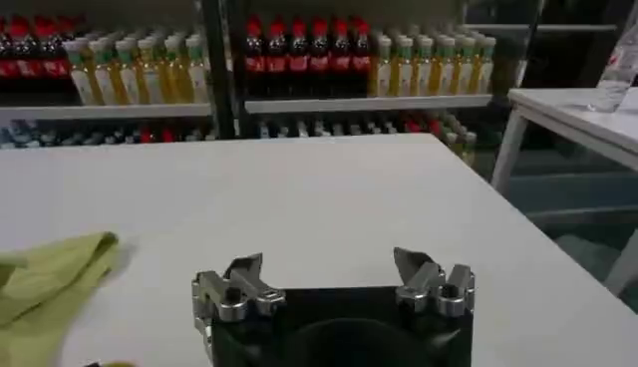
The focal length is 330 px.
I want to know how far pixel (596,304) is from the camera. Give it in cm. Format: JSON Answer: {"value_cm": 31.6}
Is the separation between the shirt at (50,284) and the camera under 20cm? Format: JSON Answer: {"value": false}
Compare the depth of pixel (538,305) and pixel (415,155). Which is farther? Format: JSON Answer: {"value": "pixel (415,155)"}
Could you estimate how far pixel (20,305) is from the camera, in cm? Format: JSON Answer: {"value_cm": 30.2}
